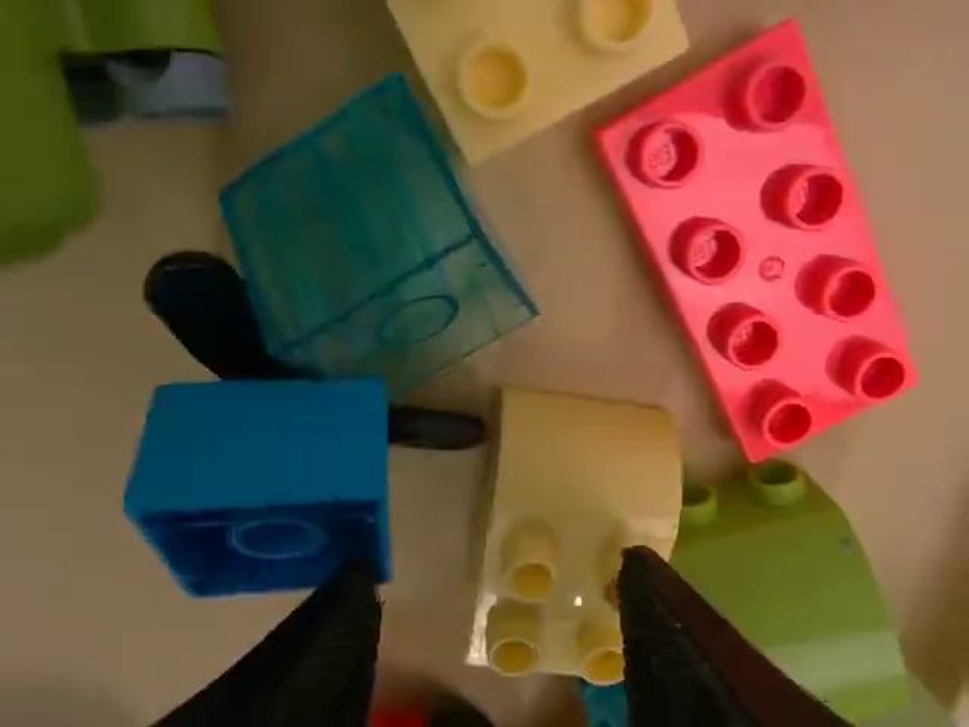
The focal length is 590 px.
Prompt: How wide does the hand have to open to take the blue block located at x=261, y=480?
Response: 35 mm.

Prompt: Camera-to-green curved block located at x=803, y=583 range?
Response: 99 mm.

